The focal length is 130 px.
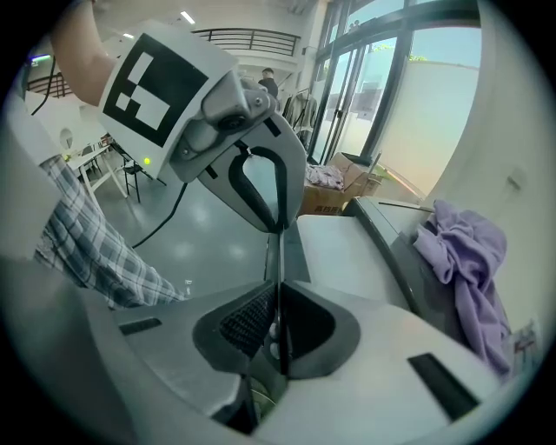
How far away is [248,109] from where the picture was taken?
6.1 centimetres

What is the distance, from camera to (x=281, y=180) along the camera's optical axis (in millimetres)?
122

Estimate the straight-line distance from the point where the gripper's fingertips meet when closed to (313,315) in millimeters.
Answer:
48

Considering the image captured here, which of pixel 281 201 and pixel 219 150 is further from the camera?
pixel 281 201

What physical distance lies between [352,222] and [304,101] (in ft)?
10.318

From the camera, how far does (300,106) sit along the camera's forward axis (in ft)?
7.338

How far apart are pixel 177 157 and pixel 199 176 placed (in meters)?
0.026

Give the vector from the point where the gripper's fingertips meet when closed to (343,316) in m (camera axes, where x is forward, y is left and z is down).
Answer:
(-0.058, -0.036, -0.008)

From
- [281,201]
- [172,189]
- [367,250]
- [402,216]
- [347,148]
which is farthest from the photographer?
[347,148]

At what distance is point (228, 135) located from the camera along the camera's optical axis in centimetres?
8.3

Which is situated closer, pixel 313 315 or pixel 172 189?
pixel 313 315

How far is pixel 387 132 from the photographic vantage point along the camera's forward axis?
1.036 m

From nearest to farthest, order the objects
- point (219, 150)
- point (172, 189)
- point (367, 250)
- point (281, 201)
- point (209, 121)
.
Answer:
1. point (209, 121)
2. point (219, 150)
3. point (281, 201)
4. point (367, 250)
5. point (172, 189)

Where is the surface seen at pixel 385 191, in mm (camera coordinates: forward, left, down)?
(1121, -1069, -276)

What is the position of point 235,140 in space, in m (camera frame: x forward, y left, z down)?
(0.091, 0.035, -0.062)

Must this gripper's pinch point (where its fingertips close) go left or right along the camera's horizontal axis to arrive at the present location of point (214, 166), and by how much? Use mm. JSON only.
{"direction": "left", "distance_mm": 52}

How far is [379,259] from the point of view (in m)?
0.153

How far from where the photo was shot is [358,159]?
118.0 cm

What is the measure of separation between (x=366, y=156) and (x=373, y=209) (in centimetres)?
162.6

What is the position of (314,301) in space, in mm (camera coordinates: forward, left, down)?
(68, -20, 49)

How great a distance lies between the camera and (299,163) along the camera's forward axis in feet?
0.358

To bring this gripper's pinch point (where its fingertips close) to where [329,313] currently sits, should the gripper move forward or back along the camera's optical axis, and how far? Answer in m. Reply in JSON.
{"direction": "back", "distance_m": 0.052}

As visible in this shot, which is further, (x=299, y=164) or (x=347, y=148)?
(x=347, y=148)

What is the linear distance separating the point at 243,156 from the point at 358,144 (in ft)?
6.705

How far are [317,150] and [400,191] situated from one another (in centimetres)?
210.8

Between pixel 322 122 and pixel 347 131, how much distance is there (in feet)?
3.077

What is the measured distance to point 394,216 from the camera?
7.83 inches
